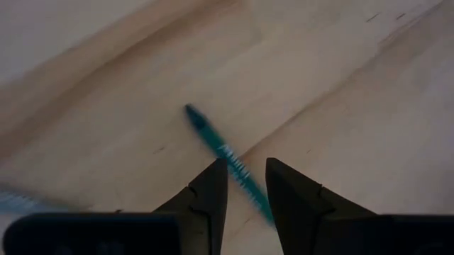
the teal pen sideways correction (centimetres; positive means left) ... +1.4
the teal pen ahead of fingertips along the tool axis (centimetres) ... 1.8
